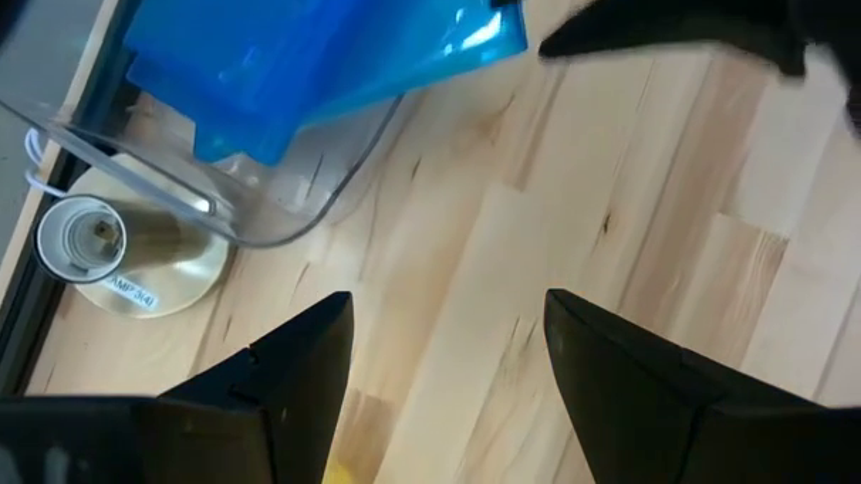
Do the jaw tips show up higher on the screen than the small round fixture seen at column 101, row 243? No.
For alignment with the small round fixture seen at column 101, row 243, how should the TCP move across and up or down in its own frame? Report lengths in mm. Move the gripper 155 mm left and 23 mm down.
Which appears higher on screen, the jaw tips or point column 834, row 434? The jaw tips are higher in the image.
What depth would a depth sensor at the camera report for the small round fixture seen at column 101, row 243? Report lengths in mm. About 214 mm.
